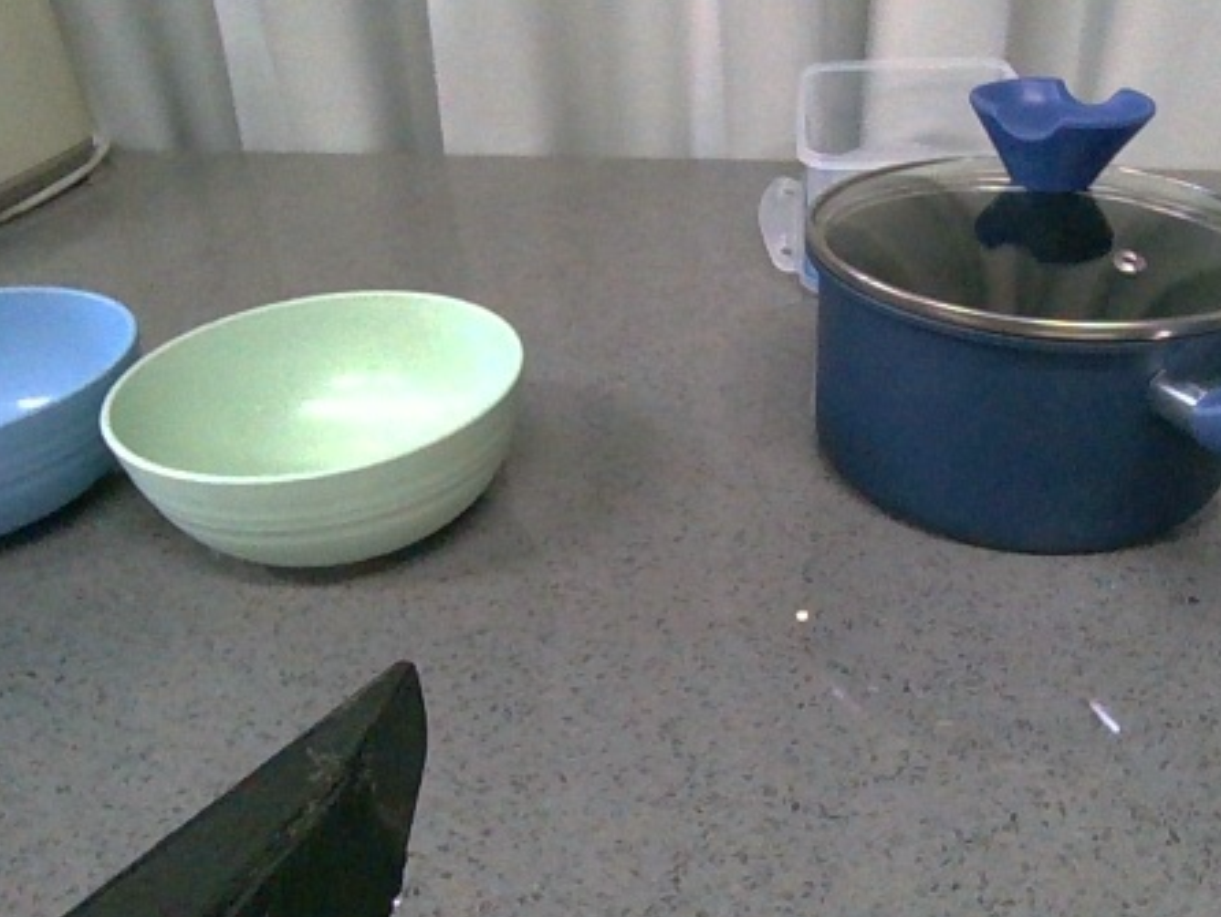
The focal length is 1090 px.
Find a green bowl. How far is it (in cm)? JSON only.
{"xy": [307, 433], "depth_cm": 42.6}
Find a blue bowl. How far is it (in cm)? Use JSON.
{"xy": [4, 373], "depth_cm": 44.3}
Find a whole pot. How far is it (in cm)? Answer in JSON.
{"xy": [1044, 387], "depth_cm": 33.9}
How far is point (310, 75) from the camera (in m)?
0.774
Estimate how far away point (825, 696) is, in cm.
32.0
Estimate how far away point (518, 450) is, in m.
0.440
